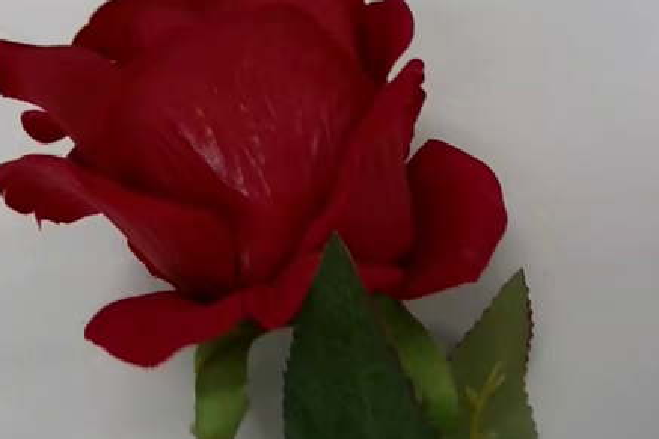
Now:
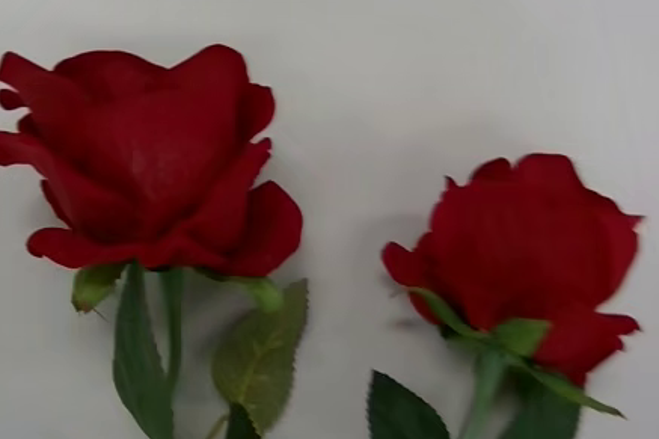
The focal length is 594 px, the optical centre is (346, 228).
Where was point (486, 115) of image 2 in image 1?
out of view
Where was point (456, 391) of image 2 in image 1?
out of view
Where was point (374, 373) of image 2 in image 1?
out of view
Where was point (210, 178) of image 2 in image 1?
moved
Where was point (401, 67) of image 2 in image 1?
out of view
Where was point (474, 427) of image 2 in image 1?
out of view
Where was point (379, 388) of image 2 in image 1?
out of view
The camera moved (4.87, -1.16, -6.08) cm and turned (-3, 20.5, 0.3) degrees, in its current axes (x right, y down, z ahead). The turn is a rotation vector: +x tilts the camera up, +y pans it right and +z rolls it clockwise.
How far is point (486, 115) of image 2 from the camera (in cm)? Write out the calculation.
Same point in image 1: out of view, so can't triangulate
Estimated depth ≈ 27.0 cm
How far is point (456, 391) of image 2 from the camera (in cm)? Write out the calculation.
Same point in image 1: out of view, so can't triangulate
Estimated depth ≈ 23.7 cm
